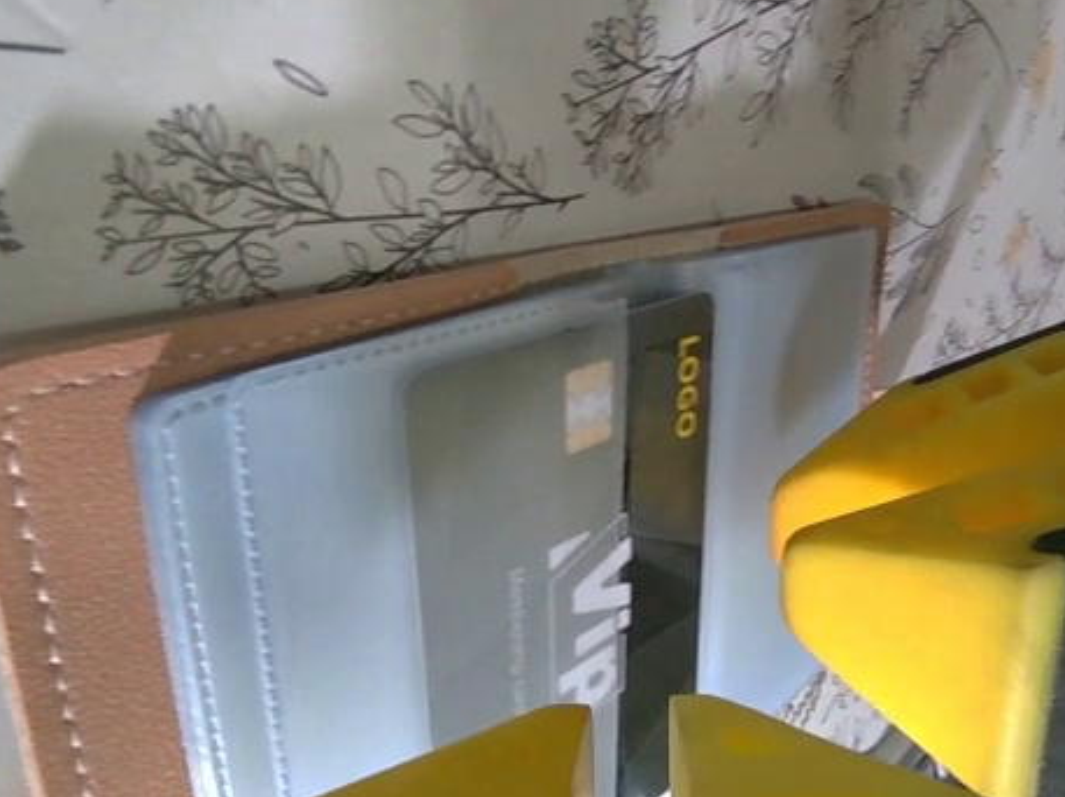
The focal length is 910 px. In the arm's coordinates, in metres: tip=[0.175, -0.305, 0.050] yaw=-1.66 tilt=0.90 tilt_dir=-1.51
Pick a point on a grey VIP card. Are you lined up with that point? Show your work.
Grey VIP card: pixel (511, 427)
Where the gripper would land if it went straight down: (459, 653)
Offset right in the image ≈ 0.011 m
Offset up in the image ≈ 0.026 m
Image right, in the arm's axes = (cos(yaw), sin(yaw)) = (cos(-1.66), sin(-1.66)) = (-0.089, -0.996)
Image up, in the arm's axes = (-sin(yaw), cos(yaw)) = (0.996, -0.089)
Move = offset right × image right + offset up × image up = 0.011 × (-0.089, -0.996) + 0.026 × (0.996, -0.089) = (0.025, -0.013) m
Goal = tip + move = (0.175, -0.305) + (0.025, -0.013) = (0.200, -0.318) m
Length of the move = √(0.025² + (-0.013)²) = 0.028 m
Lined up (within 0.02 m)? 0.028 ≥ 0.02, so no
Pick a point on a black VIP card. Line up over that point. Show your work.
Black VIP card: pixel (667, 411)
Where the gripper would land if it went straight down: (459, 653)
Offset right in the image ≈ 0.041 m
Offset up in the image ≈ 0.020 m
Image right, in the arm's axes = (cos(yaw), sin(yaw)) = (cos(-1.66), sin(-1.66)) = (-0.089, -0.996)
Image up, in the arm's axes = (-sin(yaw), cos(yaw)) = (0.996, -0.089)
Move = offset right × image right + offset up × image up = 0.041 × (-0.089, -0.996) + 0.020 × (0.996, -0.089) = (0.016, -0.043) m
Goal = tip + move = (0.175, -0.305) + (0.016, -0.043) = (0.191, -0.348) m
Length of the move = √(0.016² + (-0.043)²) = 0.046 m
Already lined up (within 0.02 m)? 0.046 ≥ 0.02, so no
